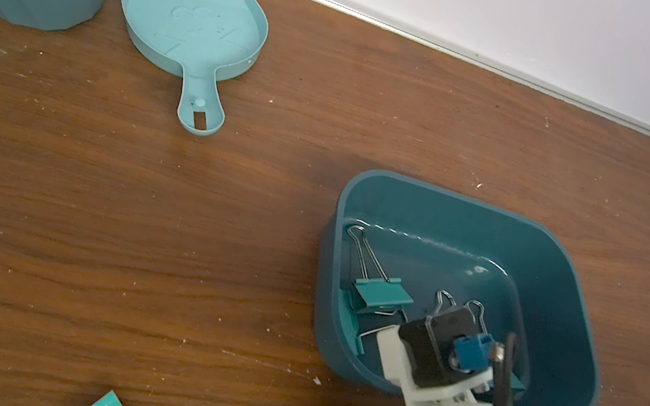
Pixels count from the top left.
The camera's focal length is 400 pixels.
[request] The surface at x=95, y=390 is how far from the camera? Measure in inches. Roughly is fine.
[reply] The surface at x=95, y=390 sits about 10 in away.
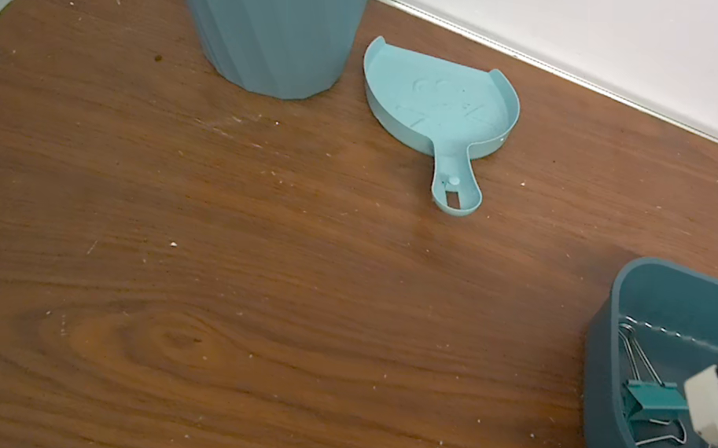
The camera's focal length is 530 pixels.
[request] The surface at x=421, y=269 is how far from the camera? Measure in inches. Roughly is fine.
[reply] The surface at x=421, y=269 sits about 16 in away.
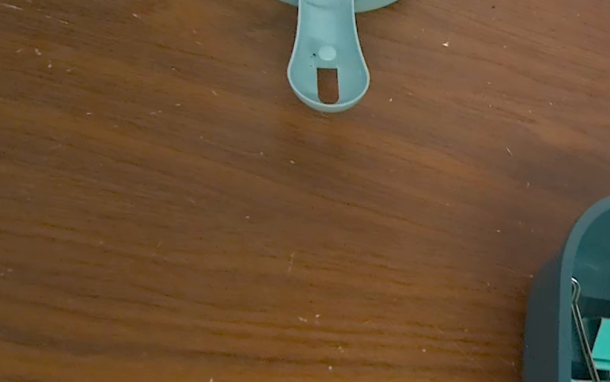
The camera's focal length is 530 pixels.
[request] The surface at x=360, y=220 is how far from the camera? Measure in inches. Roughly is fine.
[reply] The surface at x=360, y=220 sits about 11 in away.
